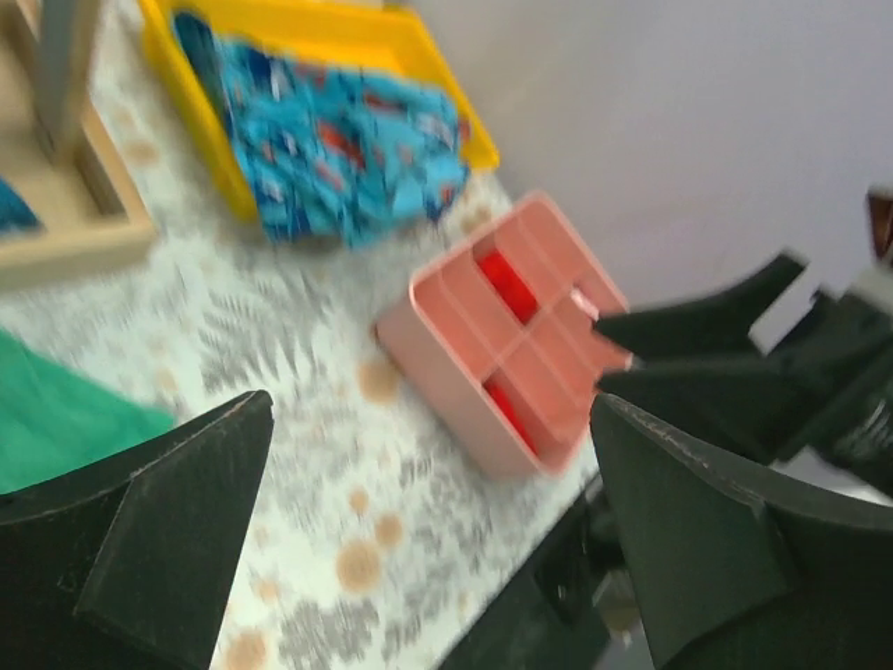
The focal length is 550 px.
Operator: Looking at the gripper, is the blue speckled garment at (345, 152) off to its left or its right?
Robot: left
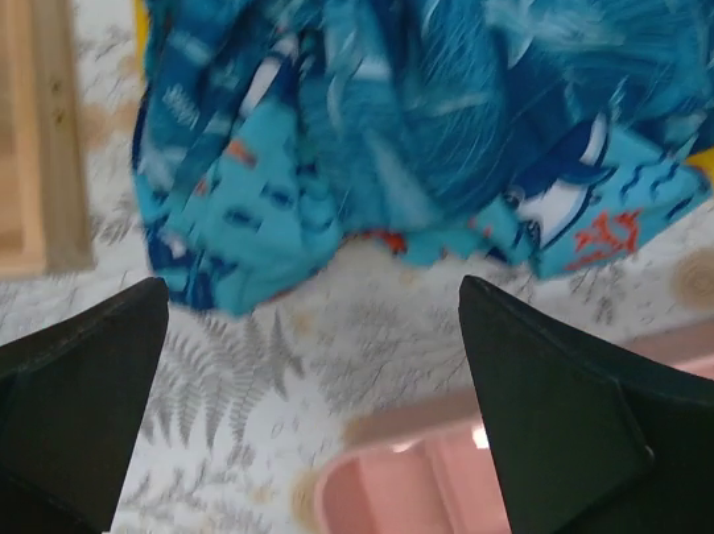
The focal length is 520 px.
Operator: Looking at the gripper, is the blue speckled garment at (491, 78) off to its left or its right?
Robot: right
